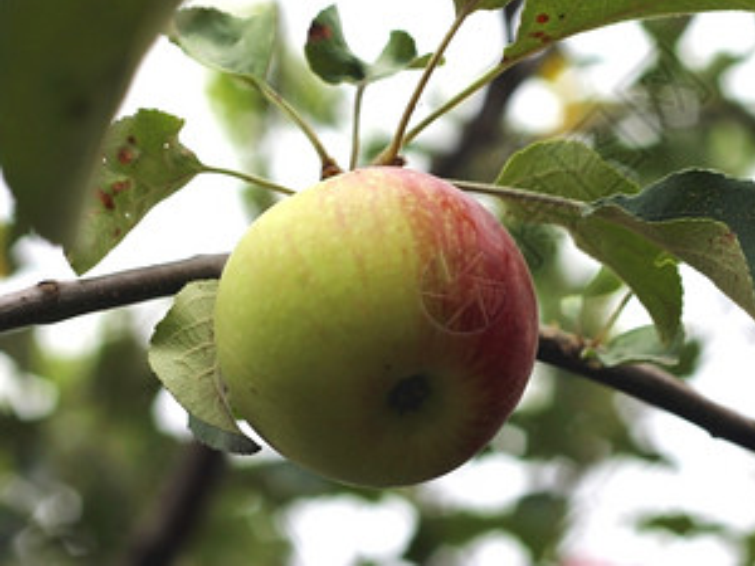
Q: What's the minimum gripper opening that fits around the apple, in mm?
A: 63
Q: Can u tell how long the leaf stem at 416,96 is
Report lengths in mm.
A: 38
Q: distance the apple at 376,328 and the leaf stem at 416,96
Report lengths in mm.
A: 71
